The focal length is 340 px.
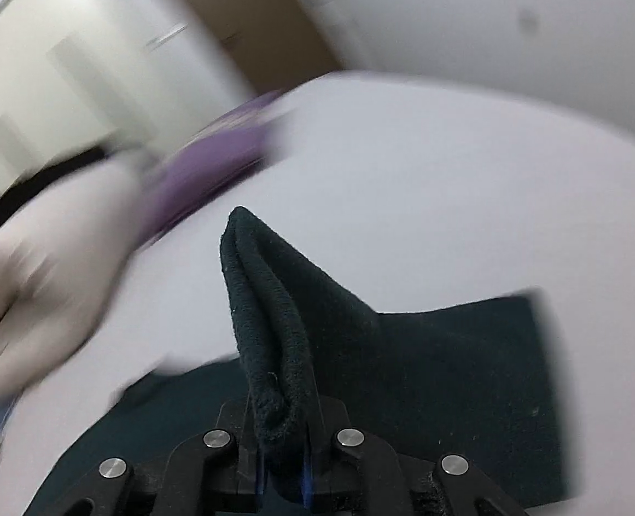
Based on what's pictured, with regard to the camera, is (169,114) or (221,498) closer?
(221,498)

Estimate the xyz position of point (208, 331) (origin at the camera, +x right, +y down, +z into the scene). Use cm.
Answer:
(-15.9, 10.7, 47.3)

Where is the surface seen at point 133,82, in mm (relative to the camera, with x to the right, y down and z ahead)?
(-1350, -1375, 2069)

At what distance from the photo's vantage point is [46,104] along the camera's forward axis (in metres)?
1.755

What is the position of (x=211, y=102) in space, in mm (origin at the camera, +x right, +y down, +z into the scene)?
(-828, -1293, 2489)

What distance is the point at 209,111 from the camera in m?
2.499

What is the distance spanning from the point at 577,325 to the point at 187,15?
9.785 ft

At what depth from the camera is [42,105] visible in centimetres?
174.0

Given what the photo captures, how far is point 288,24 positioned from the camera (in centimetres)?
232.5

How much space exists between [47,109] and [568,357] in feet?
9.707

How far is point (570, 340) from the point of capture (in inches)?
8.40

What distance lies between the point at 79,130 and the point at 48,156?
32.5 cm

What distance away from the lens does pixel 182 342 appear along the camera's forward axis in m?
0.489

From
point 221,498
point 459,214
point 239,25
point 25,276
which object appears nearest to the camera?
point 221,498

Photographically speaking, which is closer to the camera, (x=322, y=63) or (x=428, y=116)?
(x=428, y=116)

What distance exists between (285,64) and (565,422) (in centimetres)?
297.0

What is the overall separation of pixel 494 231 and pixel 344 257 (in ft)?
0.618

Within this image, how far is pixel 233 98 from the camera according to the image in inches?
101.86

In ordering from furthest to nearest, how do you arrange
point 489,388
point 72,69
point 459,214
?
point 72,69, point 459,214, point 489,388

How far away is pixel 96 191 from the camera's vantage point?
86.6 centimetres

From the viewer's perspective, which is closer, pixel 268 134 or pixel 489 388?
pixel 489 388

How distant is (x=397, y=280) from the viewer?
35.9 cm

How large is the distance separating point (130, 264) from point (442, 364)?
91.0 centimetres
